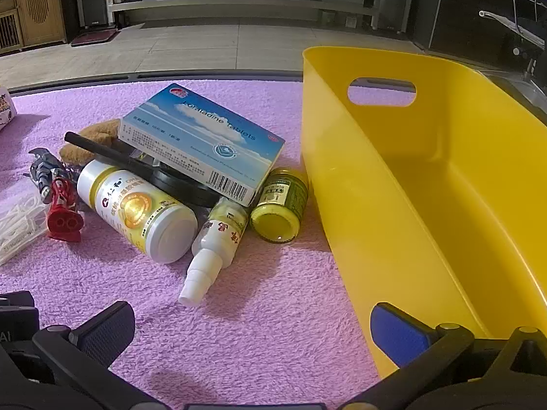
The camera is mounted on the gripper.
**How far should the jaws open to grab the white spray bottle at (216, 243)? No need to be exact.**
Close to 3 centimeters.

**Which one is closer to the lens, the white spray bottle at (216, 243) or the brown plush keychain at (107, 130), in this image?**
The white spray bottle, I think.

